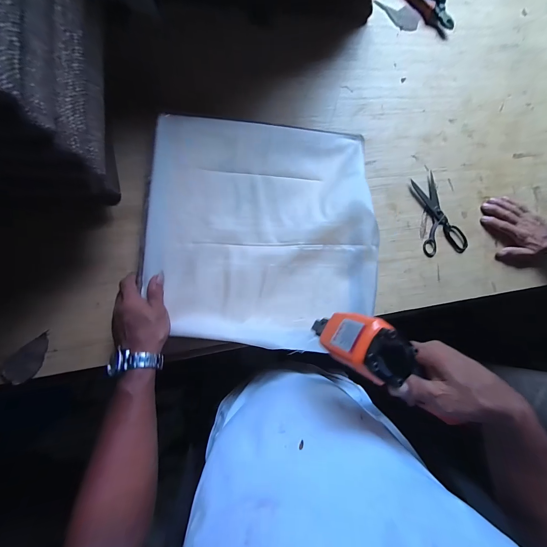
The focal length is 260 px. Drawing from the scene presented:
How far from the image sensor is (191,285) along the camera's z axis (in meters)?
0.450

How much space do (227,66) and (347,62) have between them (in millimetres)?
266

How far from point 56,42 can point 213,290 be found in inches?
14.36

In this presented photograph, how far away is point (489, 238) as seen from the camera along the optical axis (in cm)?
60.6

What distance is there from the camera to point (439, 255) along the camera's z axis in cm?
57.8

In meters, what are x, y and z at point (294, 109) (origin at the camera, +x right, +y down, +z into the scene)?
(0.047, -0.369, 0.593)

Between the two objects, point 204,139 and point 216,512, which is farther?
point 204,139

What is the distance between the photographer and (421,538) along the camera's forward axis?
192 millimetres

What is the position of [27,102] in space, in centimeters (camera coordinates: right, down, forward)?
(-25.0, -17.4, 26.8)

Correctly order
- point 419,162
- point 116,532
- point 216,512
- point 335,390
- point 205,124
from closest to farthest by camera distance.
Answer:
point 216,512 < point 116,532 < point 335,390 < point 205,124 < point 419,162

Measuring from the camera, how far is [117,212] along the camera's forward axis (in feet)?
1.557

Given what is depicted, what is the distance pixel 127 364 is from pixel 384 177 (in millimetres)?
595

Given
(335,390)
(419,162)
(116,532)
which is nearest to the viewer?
(116,532)

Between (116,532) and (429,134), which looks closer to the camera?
(116,532)

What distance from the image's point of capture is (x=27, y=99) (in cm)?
26.7

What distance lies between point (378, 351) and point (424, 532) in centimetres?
13.3

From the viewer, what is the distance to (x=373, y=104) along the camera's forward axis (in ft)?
1.904

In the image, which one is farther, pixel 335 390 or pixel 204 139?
pixel 204 139

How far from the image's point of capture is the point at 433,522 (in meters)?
0.206

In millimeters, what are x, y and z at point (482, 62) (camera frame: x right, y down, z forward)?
(491, -495, 619)

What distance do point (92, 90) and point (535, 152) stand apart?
922mm

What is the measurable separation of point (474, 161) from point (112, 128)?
0.764 meters

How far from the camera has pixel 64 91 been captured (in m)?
0.308
